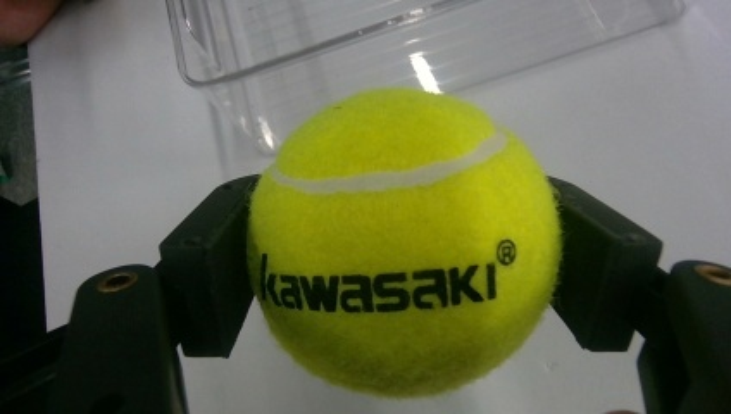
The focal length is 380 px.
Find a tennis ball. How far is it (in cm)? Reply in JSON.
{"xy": [404, 242], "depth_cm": 6.5}
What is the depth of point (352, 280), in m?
0.07
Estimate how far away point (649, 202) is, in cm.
18.6
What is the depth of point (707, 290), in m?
0.06
